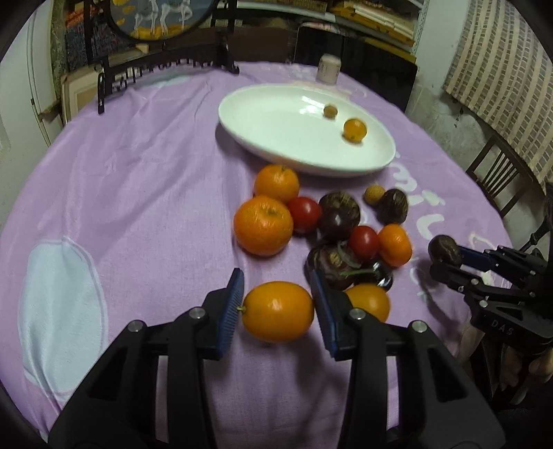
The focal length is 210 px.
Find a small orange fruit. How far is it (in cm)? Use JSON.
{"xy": [275, 181], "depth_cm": 17.9}
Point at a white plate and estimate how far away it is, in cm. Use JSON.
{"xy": [279, 122], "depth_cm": 29.6}
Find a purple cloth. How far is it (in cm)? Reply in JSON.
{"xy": [118, 231], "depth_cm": 15.0}
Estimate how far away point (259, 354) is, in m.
0.115
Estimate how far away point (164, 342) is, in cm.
6.0
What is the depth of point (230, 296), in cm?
8.8
